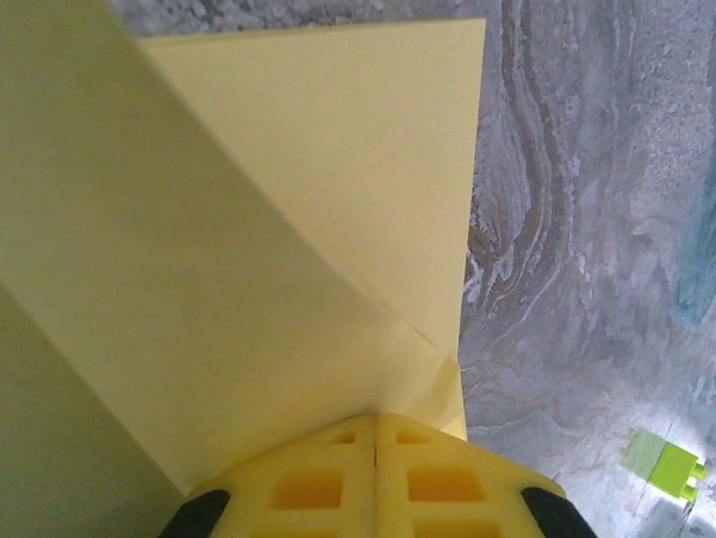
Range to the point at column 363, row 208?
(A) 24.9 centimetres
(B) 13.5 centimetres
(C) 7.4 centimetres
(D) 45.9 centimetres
(C)
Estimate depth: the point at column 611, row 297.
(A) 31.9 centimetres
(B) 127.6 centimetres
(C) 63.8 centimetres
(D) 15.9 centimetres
(D)
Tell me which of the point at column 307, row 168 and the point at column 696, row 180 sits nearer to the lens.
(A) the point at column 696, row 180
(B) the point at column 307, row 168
(B)
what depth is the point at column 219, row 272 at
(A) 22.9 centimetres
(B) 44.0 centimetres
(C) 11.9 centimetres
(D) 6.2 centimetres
(D)
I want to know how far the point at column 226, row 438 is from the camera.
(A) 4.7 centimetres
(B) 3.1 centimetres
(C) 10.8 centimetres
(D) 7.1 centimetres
(D)
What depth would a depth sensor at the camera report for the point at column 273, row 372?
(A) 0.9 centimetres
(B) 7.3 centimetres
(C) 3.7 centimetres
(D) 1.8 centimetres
(B)
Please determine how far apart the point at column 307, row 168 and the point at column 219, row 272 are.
1.8 centimetres.
